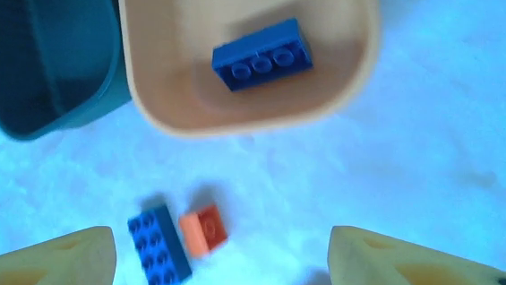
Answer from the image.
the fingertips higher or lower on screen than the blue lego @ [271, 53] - lower
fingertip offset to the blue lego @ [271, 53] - 3.5 cm right, 0.4 cm up and 16.2 cm forward
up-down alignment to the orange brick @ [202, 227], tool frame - 12.0 cm down
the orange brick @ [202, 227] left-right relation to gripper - left
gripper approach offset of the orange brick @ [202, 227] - 12.9 cm
